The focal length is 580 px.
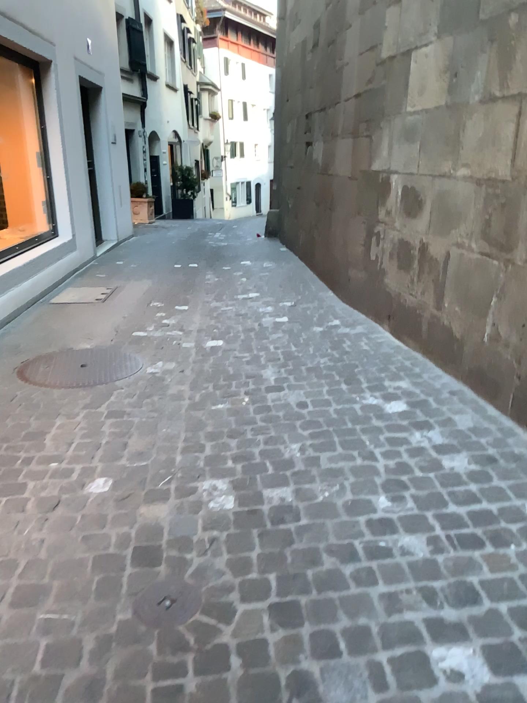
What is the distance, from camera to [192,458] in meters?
2.41

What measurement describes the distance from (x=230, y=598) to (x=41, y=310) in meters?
3.63

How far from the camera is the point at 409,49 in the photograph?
3.44m

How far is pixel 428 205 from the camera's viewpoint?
3.33 m

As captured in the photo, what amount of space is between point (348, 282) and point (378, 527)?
9.94ft

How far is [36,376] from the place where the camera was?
3322 mm

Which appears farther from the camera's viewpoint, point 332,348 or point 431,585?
point 332,348

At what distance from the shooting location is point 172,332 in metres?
4.11

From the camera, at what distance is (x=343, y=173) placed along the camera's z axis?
478cm

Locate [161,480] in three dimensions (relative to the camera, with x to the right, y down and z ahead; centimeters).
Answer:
(-39, 53, 225)

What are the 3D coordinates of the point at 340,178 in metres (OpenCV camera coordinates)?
(0.65, -1.38, 4.86)

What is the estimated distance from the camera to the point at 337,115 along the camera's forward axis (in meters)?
4.89

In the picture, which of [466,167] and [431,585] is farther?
[466,167]

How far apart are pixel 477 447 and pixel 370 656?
3.82ft

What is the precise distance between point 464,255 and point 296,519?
1.69m

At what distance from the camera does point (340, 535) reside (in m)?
1.87

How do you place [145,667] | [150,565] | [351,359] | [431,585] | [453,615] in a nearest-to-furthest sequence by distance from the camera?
[145,667]
[453,615]
[431,585]
[150,565]
[351,359]

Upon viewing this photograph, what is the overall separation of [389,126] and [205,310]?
6.28ft

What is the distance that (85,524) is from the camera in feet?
6.54

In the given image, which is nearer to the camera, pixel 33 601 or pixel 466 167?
pixel 33 601

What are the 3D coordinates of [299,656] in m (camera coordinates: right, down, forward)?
(0.09, 0.77, 1.43)

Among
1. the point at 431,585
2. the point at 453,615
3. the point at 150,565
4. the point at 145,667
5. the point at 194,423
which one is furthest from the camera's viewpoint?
the point at 194,423

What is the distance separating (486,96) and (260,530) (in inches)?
85.8
